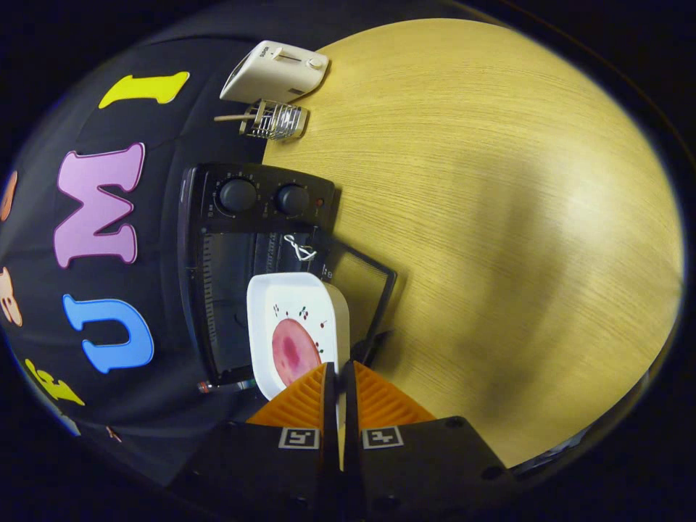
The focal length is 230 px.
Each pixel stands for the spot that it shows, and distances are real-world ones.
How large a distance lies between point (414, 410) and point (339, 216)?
262 mm

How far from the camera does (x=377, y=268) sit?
9.08 inches

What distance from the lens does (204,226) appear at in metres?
0.196

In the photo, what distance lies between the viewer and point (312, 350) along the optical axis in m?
0.163

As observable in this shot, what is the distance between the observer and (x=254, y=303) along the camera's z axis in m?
0.219

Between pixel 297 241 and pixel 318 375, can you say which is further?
pixel 297 241

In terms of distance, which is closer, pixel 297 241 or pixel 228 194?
pixel 228 194

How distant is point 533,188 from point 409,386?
266 millimetres

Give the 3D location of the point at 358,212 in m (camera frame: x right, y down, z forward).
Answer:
(0.013, -0.067, 0.274)

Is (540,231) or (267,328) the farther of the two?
(267,328)

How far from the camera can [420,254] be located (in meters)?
0.221

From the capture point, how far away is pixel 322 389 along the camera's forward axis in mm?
99

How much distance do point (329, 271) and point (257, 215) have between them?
0.393ft

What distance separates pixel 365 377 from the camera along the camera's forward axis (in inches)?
4.49

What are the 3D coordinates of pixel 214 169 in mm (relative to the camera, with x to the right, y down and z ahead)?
(-127, -102, 181)

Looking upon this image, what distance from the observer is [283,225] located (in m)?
0.254

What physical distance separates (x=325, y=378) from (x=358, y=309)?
0.156 m
